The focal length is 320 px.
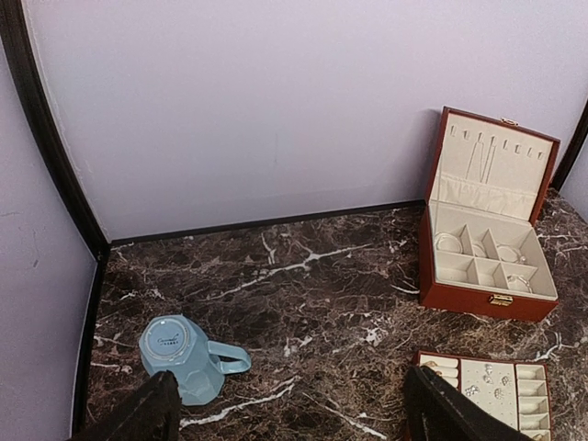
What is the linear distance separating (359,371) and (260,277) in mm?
204

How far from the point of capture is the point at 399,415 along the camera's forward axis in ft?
1.029

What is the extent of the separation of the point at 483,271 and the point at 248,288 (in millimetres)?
387

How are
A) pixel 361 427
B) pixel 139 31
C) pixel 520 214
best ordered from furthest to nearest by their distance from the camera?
pixel 520 214 → pixel 139 31 → pixel 361 427

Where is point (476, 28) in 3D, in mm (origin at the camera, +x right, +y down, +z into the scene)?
(316, -321, 388)

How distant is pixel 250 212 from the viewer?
573 mm

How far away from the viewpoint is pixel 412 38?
39.6 centimetres

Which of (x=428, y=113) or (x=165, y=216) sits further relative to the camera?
(x=165, y=216)

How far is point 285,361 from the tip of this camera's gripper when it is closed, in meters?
0.308

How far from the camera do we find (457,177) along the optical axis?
49.2 cm

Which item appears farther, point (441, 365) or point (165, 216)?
point (165, 216)

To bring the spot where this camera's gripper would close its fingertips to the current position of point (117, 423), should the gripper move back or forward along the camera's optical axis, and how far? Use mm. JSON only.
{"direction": "back", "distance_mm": 35}

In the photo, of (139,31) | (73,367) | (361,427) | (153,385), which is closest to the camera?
(153,385)

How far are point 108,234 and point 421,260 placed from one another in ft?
1.866

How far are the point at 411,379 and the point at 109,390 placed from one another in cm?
40.0

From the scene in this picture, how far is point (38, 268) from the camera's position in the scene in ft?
1.138

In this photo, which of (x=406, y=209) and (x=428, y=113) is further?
(x=406, y=209)

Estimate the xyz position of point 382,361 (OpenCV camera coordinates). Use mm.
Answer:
(126, 182, 370)

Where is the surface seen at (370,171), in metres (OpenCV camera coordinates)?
(0.155, -0.092, 0.560)

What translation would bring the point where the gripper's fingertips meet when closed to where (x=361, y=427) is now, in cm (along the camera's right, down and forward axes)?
(8.5, 18.6, 21.4)

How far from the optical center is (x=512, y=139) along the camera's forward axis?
43.1cm

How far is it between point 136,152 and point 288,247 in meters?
0.290

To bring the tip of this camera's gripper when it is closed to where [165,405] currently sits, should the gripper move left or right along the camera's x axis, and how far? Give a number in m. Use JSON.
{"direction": "left", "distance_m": 0.039}

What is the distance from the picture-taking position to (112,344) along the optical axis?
14.88 inches

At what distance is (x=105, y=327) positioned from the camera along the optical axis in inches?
15.60

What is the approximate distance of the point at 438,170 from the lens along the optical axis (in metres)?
0.496

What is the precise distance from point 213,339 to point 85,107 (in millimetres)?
382
